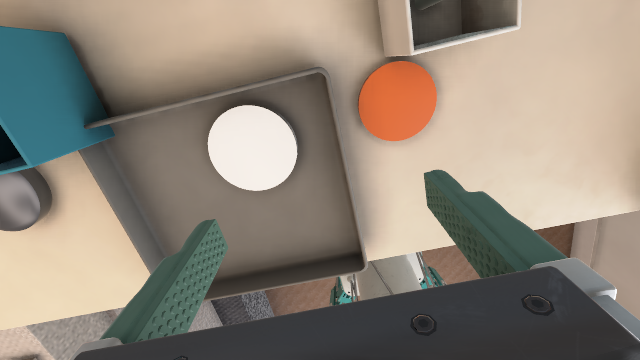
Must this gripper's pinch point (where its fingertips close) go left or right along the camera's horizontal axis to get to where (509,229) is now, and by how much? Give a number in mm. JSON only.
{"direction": "right", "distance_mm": 59}

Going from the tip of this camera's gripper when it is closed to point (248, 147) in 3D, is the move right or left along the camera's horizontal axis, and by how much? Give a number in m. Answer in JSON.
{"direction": "left", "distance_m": 0.071}

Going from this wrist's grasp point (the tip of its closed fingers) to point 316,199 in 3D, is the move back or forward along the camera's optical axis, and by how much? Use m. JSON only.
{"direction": "forward", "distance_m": 0.164}

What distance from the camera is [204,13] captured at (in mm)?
253

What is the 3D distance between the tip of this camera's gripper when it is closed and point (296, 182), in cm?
15.9

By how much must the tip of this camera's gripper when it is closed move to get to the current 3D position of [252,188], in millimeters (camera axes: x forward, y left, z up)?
(146, 71, 8)

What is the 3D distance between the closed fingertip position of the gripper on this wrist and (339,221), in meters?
0.18

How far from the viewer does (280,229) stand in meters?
0.33

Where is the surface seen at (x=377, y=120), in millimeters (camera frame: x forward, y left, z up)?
(283, -57, 59)

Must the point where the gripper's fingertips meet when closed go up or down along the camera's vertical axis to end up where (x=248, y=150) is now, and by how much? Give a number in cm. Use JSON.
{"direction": "up", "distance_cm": 4.7}

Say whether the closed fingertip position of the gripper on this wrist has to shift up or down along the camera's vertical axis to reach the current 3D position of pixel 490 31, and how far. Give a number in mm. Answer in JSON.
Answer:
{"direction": "up", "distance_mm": 114}

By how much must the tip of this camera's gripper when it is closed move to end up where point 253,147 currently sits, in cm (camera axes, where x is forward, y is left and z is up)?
(12.9, 6.6, 4.9)

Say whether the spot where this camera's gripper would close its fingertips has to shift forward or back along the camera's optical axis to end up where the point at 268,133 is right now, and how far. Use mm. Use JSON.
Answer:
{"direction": "forward", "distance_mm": 124}

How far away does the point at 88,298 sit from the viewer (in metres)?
0.38

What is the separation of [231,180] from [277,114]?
85mm

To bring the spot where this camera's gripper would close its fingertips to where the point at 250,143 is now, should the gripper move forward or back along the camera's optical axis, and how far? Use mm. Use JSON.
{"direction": "forward", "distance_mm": 127}

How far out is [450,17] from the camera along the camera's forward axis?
0.25 meters

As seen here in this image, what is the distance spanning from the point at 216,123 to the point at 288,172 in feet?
0.27

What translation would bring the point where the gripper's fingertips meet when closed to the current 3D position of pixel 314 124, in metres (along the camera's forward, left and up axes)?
(0.132, 0.006, 0.073)

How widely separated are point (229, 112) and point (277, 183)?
0.275ft
